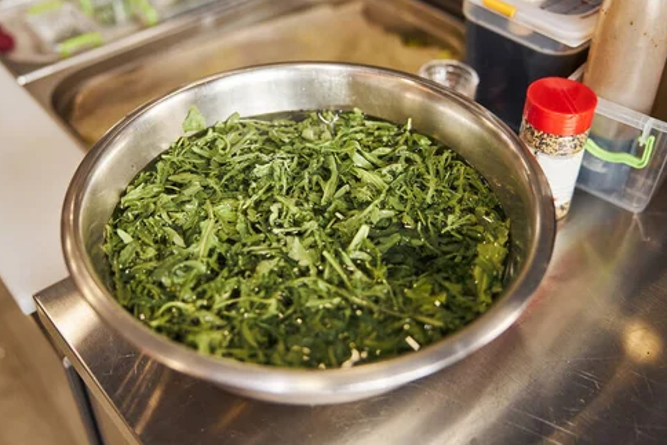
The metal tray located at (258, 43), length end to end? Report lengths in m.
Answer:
0.513 meters
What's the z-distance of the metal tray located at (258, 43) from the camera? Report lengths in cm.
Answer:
138.2 centimeters
